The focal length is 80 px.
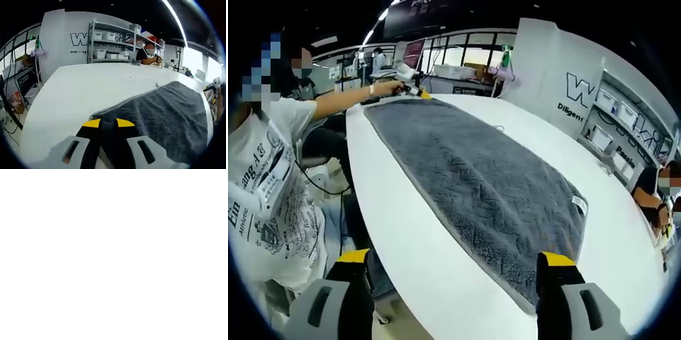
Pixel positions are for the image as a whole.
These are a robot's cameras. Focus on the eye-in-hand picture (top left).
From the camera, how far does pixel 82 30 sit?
71.81 inches

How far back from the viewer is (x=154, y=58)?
1128mm

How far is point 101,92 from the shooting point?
0.823 ft

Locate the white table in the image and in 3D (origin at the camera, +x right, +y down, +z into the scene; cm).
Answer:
(81, 88), at (-11.1, 1.3, 27.1)

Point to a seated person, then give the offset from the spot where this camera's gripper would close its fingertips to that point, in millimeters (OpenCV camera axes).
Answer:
[146,56], offset (731, -622, 1166)

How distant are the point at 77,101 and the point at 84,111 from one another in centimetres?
4.6

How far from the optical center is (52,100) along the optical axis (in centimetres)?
18.1

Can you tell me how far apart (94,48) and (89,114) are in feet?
8.42

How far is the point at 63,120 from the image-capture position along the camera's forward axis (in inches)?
4.94

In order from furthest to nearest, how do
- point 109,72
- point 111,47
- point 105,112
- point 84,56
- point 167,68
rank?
point 111,47 > point 84,56 > point 167,68 > point 109,72 > point 105,112

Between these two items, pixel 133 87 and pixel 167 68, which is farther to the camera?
pixel 167 68

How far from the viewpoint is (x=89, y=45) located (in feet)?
6.92

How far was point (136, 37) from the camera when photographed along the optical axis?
8.962 feet

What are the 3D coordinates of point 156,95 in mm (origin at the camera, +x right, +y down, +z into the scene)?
(168, 38, 235)

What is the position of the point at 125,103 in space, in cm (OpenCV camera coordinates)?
(3.9, 4.9, 18.7)

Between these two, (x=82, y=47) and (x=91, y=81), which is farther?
(x=82, y=47)

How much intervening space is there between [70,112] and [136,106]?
16.6 cm

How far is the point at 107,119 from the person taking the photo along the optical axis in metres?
0.13

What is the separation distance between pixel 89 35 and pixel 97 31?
1.095ft
